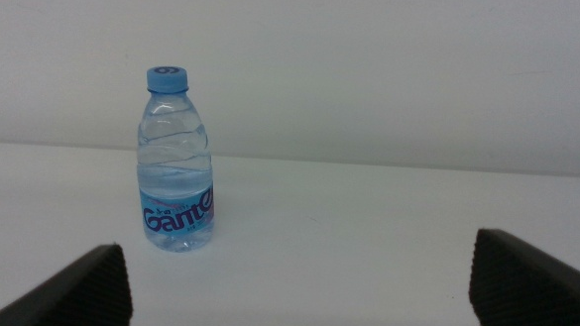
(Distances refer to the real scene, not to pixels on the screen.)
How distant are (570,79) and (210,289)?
1.773 feet

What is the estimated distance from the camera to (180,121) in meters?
0.39

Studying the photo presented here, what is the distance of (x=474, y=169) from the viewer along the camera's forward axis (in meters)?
0.67

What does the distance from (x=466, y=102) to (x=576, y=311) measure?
58.4 cm

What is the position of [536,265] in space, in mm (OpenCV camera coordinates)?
(53, 22, 98)

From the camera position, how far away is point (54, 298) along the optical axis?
0.301 ft

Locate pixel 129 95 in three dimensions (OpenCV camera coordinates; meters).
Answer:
(-0.225, -0.095, 0.624)

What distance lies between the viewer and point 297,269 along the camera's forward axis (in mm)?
417

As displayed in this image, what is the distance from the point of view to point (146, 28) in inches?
22.94

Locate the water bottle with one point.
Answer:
[178,165]

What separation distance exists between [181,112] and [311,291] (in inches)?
7.59

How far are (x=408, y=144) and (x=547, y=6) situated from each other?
0.784ft

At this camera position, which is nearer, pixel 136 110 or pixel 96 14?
pixel 96 14

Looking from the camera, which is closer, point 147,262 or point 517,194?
point 147,262

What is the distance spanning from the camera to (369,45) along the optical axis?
0.59 meters

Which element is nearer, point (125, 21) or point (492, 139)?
point (125, 21)

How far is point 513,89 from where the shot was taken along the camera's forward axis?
2.017ft

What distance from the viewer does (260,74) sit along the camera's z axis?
1.996ft
